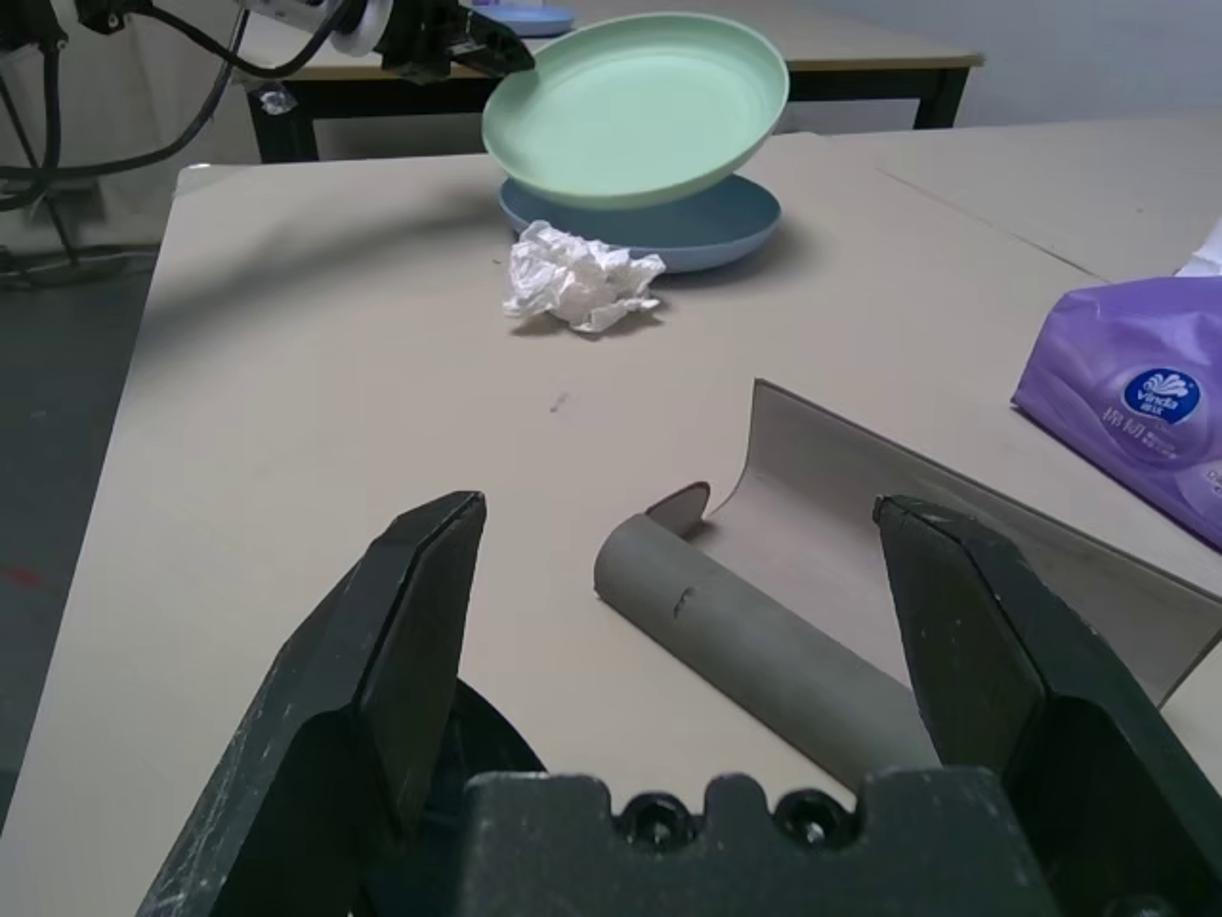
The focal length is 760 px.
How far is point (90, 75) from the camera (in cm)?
179.4
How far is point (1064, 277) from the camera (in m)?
0.52
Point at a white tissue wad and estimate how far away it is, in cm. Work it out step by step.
Location: (575, 277)
Edge pixels: (574, 328), (593, 241)
Size in the image = √((593 − 574)² + (328 − 241)²) = 89 px
Real size ≈ 5.0 cm
Distance = focal length × real size / size in the image = 760 × 5.0 / 89 = 42.7 cm
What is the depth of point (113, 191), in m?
2.03
